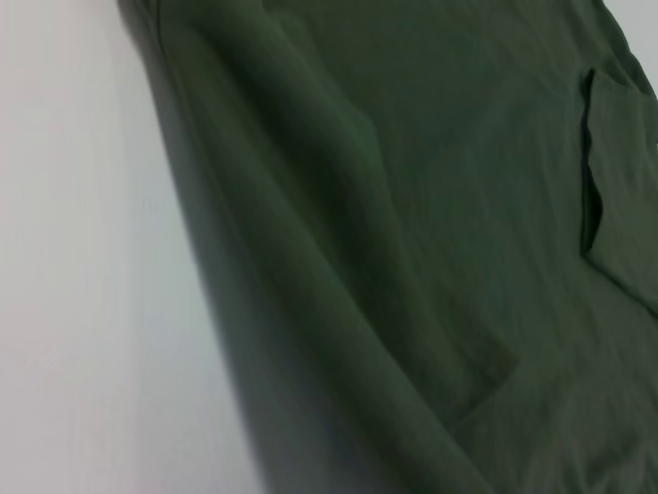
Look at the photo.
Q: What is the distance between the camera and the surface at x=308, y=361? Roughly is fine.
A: The depth is 22cm.
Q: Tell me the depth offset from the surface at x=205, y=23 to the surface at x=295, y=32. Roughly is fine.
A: The surface at x=295, y=32 sits 4cm further back.
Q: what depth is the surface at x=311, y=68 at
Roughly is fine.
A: Depth: 26cm.
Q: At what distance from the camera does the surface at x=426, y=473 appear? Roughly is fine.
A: Looks like 22cm.
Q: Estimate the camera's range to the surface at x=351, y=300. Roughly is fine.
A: Around 23cm.
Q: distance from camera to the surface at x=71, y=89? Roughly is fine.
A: About 19cm.
